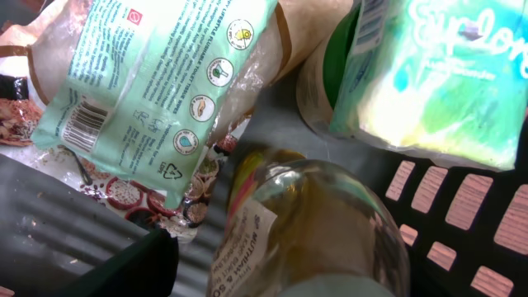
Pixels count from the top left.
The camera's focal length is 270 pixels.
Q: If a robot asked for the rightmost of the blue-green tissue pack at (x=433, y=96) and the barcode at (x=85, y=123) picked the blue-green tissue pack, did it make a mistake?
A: no
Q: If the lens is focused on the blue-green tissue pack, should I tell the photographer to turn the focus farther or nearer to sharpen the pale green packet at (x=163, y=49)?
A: farther
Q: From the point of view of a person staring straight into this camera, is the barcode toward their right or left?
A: right
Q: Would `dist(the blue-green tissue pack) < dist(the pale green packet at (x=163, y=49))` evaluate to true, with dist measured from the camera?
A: yes
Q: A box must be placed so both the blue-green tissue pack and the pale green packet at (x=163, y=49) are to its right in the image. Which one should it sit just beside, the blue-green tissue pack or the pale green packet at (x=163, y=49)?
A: the pale green packet
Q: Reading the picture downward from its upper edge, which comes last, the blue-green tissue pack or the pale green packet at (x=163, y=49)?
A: the blue-green tissue pack
